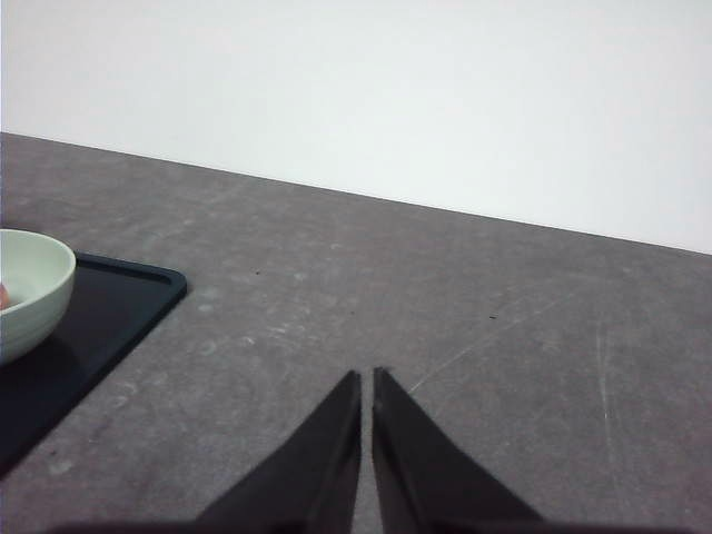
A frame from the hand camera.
Question: Which of the tray @ [112, 306] and the spot at [448, 467] is at the front, depth-wise?
Answer: The spot at [448, 467].

Question: Is the spot at [599, 387] further away from the camera than the spot at [605, 208]? Reply YES or NO.
Answer: NO.

Question: What's the camera's distance to the spot at [112, 245]? Give it in inches. Round it.
Answer: Around 19 inches.

Question: Determine whether the spot at [486, 300] is located at a distance greater than 25 inches from the camera. Reply YES or NO.
Answer: NO.

